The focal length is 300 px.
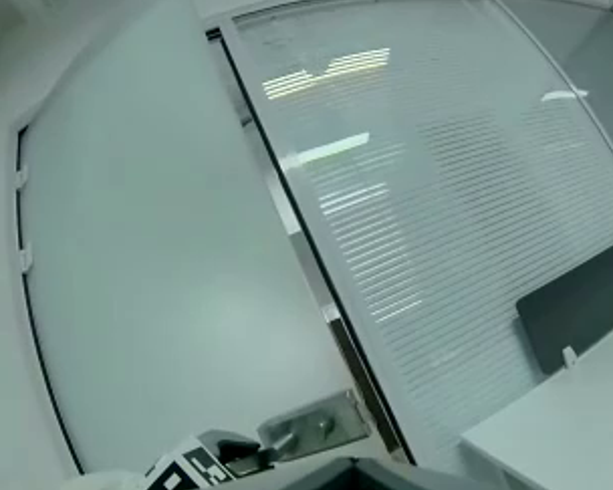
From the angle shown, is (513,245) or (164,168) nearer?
(513,245)

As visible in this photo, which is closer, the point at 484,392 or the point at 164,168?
the point at 484,392

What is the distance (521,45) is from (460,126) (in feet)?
2.092

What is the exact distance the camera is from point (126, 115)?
3.119ft

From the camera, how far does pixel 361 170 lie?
33.16 inches

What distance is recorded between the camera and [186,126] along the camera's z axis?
36.12 inches

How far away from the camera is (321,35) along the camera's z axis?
1024 mm

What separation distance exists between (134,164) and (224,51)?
0.493m

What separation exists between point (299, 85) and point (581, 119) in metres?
1.064

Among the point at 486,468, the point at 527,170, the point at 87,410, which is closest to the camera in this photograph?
the point at 486,468

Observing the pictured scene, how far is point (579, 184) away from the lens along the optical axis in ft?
2.675

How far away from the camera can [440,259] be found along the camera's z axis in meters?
0.757

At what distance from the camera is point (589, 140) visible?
0.872 metres

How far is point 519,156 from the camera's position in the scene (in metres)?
0.851

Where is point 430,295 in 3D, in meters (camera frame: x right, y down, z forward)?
(0.316, 0.122, 0.729)

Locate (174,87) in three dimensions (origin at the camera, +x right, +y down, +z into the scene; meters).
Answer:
(-0.438, -0.525, 0.973)

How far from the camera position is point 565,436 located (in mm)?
361

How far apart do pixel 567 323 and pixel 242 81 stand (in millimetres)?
1193

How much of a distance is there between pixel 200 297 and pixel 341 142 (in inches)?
22.36

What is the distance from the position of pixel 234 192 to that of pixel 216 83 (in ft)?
1.354

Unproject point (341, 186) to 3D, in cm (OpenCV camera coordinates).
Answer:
(9.2, -15.9, 82.9)

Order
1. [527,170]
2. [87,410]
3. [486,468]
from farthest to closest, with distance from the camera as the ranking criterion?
[527,170] > [87,410] > [486,468]

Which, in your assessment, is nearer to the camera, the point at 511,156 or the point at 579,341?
the point at 579,341
